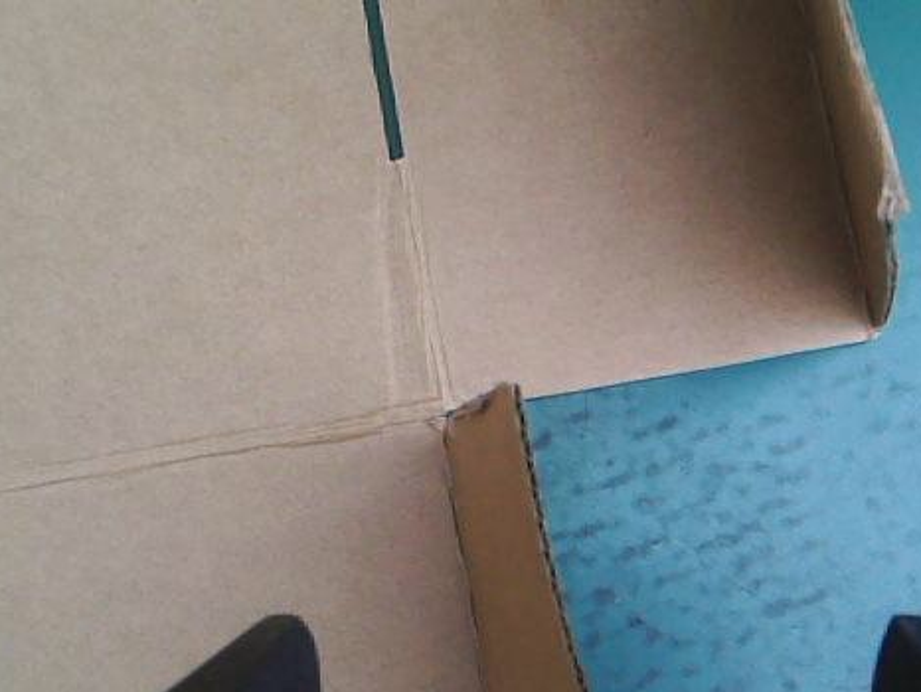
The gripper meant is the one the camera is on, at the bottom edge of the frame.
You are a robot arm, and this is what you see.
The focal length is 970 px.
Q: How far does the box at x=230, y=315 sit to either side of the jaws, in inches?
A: 3.2 in left
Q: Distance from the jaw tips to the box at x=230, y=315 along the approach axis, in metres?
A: 0.111 m
